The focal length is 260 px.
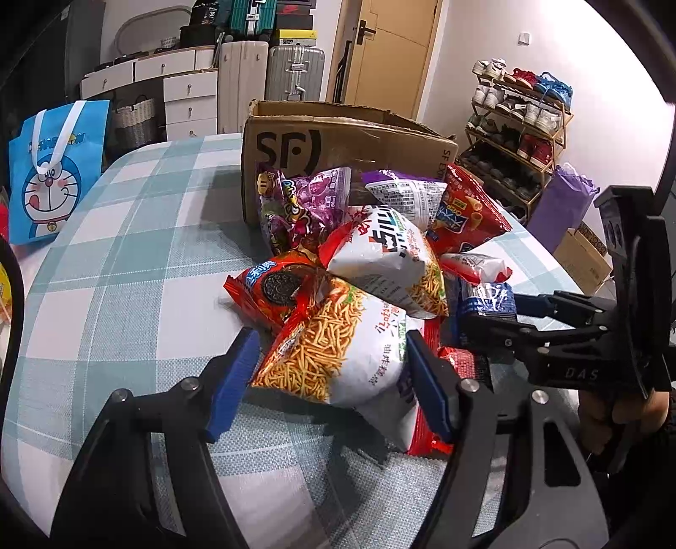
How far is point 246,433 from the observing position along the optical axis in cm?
14.8

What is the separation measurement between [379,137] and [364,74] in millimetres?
2820

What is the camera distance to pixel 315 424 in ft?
0.53

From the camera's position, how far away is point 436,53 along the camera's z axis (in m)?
2.21

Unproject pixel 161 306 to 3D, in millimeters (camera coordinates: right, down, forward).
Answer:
(-167, 40, 215)

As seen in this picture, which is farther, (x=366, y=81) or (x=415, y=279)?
(x=366, y=81)

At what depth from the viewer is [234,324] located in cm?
21.9

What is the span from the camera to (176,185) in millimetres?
386

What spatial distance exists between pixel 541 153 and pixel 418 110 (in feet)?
6.30

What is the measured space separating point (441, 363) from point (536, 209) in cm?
207.7

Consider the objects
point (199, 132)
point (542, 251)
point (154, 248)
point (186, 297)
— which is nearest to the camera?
point (186, 297)

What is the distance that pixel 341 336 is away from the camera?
5.02 inches

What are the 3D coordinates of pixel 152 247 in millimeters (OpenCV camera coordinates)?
(-224, -23, 271)

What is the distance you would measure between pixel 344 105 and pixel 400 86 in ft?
9.54

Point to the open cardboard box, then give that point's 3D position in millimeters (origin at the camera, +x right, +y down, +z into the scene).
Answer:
(347,144), at (17, -128, 255)

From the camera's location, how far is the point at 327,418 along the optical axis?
166 mm

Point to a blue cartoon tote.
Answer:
[51, 169]

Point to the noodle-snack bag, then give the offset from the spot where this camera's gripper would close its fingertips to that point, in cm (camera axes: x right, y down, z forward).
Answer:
[338, 359], offset (0.4, 1.1, -0.9)

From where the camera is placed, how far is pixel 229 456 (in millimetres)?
133

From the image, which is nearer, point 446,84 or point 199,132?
point 199,132
